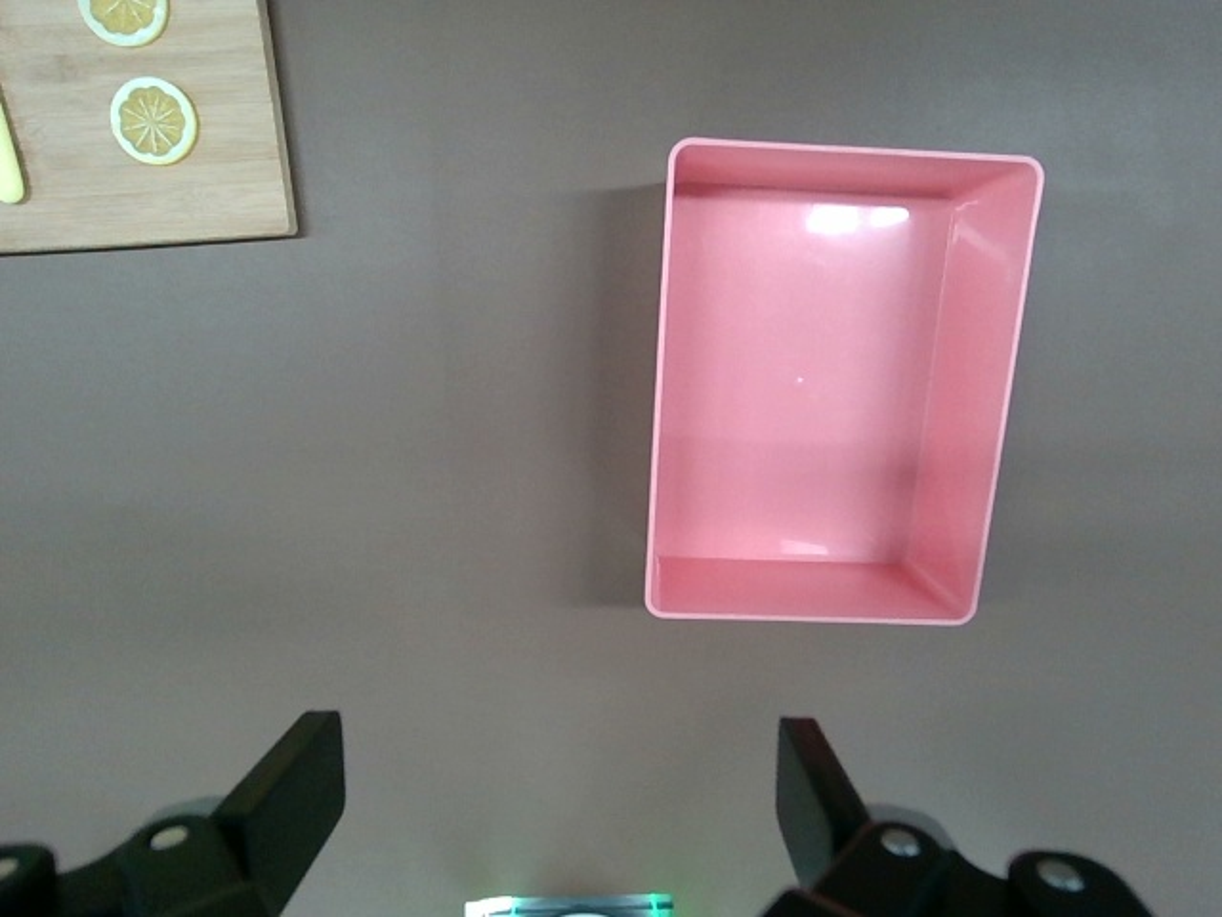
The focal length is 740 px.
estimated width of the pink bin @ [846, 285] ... 0.25 meters
